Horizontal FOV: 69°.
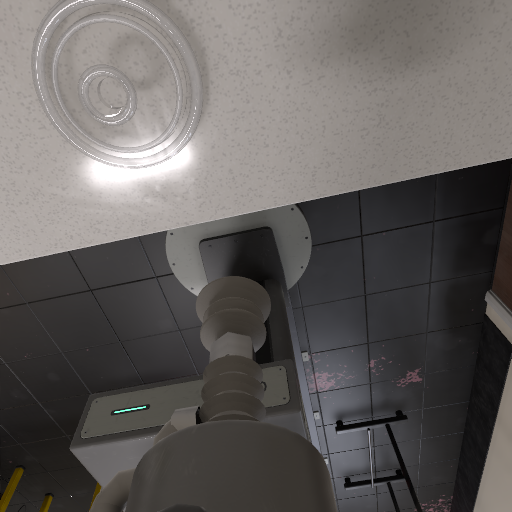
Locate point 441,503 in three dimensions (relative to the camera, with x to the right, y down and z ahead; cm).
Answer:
(130.0, 173.5, 259.9)

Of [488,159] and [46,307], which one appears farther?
[46,307]

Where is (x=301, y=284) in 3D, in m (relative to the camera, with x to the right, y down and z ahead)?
(0.184, 0.115, 1.498)

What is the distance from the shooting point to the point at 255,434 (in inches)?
2.55

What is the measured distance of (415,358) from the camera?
1771mm

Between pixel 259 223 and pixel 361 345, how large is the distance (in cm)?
94.8

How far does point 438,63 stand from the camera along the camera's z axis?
0.26 m

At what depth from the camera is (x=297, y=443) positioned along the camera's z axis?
67 millimetres

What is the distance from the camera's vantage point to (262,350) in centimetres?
90.9

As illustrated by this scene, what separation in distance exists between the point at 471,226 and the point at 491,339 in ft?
1.87

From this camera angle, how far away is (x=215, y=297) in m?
0.12

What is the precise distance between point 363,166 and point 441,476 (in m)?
2.81

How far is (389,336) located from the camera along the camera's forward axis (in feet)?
5.52

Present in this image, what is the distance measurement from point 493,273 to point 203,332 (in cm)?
172.4

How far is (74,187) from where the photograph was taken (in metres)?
0.29

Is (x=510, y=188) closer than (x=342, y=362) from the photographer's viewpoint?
Yes

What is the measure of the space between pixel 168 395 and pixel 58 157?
33.3 cm

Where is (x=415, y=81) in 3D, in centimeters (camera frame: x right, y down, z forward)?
(11.2, -12.2, 26.0)

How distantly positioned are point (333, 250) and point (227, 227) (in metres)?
0.52

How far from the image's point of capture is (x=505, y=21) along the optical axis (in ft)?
0.80

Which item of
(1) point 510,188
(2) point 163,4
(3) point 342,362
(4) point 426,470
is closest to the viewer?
(2) point 163,4

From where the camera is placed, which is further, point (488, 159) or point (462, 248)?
point (462, 248)

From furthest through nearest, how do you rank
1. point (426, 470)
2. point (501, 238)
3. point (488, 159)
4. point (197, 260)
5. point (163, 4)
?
1. point (426, 470)
2. point (501, 238)
3. point (197, 260)
4. point (488, 159)
5. point (163, 4)
